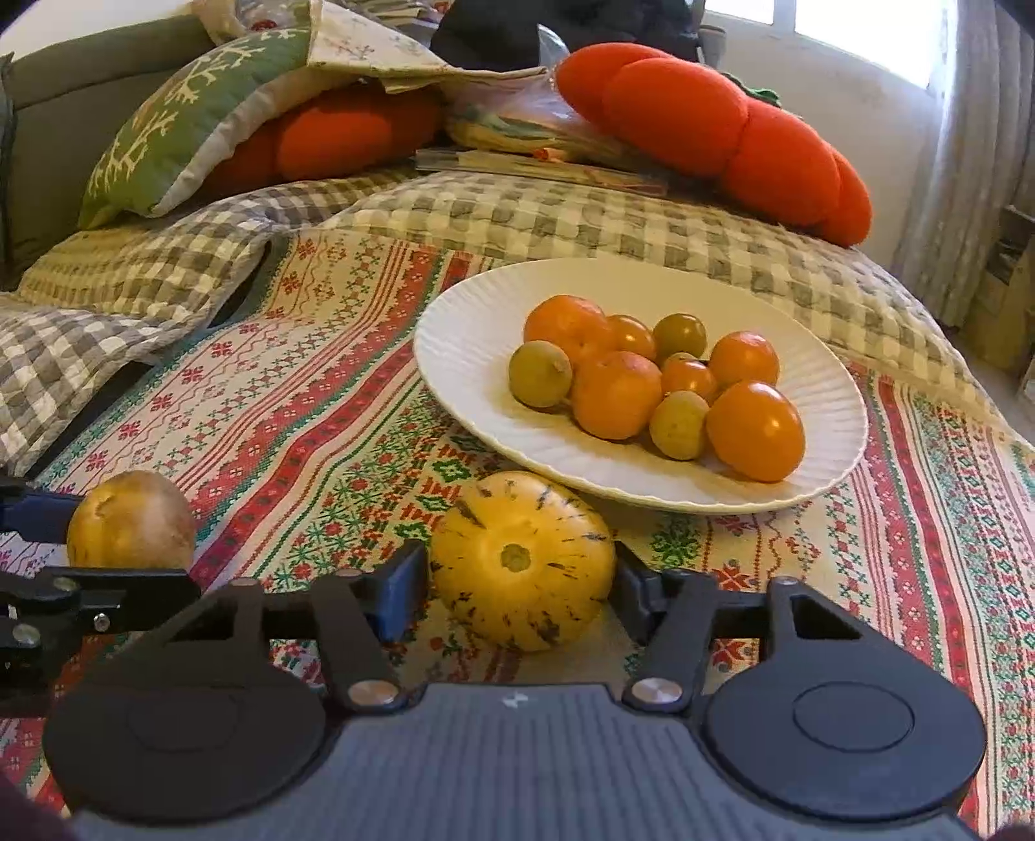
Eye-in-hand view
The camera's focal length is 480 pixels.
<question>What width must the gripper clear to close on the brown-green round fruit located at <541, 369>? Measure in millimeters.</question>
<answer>26 mm.</answer>
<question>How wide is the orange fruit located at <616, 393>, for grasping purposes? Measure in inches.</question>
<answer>1.4 in.</answer>
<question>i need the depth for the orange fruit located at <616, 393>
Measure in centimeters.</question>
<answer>18.3 cm.</answer>
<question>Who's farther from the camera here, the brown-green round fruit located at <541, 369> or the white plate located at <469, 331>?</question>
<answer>The white plate.</answer>
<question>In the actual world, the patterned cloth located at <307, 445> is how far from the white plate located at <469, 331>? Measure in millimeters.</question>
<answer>93 mm.</answer>
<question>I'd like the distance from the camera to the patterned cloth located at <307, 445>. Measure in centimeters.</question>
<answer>20.6 cm.</answer>
